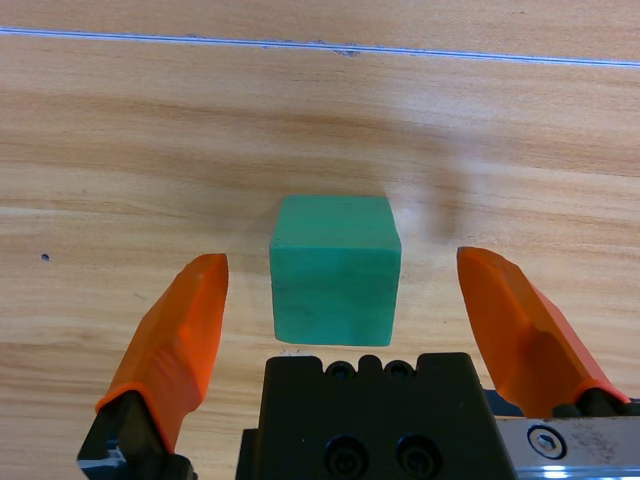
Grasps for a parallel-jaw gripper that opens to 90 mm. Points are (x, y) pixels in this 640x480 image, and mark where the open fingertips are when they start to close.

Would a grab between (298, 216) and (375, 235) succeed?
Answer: No

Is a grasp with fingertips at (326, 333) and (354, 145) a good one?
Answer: Yes

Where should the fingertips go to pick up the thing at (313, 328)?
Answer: [[254, 250], [414, 254]]

